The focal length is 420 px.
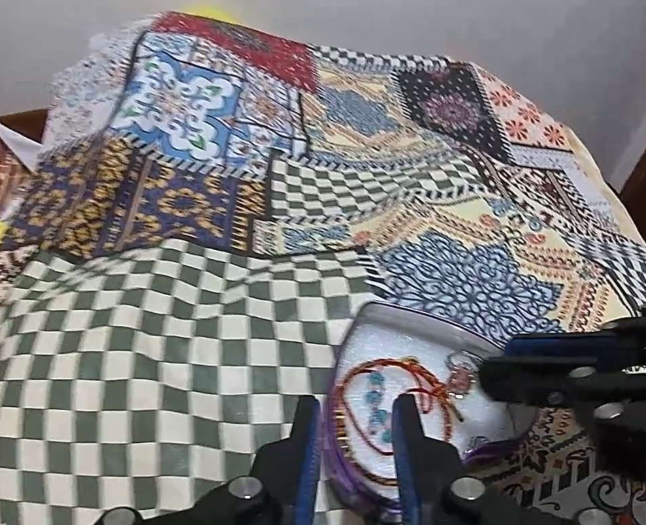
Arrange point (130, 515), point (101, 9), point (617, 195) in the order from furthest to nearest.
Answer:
point (617, 195) > point (101, 9) > point (130, 515)

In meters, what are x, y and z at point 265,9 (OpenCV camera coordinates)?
(-0.184, -0.757, 1.083)

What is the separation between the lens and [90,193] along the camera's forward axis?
283 mm

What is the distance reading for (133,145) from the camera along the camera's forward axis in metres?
0.321

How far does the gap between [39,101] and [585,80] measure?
2064 mm

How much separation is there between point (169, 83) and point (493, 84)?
1.722 feet

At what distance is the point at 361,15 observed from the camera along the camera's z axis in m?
1.151

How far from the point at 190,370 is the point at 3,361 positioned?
10.7cm

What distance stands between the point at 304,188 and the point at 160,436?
273 millimetres

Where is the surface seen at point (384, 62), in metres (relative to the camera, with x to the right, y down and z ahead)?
(0.099, -0.345, 0.658)

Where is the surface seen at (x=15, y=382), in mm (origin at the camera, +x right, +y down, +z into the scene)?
(-152, 53, 158)

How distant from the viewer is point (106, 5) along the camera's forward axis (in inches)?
36.77

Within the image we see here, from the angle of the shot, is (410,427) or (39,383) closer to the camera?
(410,427)

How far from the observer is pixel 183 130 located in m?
0.371

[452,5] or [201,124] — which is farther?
[452,5]

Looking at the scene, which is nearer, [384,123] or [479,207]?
[479,207]

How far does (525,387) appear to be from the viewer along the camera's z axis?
129 millimetres

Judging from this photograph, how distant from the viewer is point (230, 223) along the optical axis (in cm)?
30.9

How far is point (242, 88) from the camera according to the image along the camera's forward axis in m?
0.420

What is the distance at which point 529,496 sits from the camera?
0.152m

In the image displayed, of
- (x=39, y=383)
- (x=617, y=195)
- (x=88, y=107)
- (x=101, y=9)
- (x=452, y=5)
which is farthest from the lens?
(x=617, y=195)

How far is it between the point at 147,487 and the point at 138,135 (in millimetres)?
287

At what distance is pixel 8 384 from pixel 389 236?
25.2 centimetres
